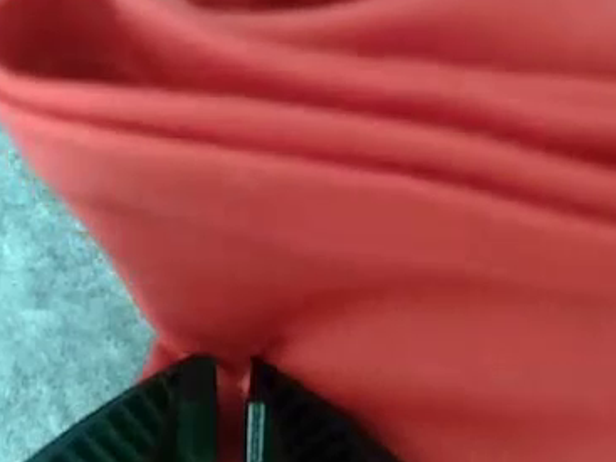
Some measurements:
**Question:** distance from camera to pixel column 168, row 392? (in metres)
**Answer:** 0.118 m

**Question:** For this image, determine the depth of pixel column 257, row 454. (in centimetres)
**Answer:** 12.0 cm

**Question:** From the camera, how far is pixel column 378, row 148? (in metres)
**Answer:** 0.105 m

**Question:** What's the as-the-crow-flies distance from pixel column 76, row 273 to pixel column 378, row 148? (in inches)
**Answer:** 2.8 in

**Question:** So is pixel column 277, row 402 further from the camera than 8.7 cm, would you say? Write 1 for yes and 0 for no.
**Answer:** 1

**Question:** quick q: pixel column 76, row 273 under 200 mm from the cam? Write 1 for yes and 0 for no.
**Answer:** 1

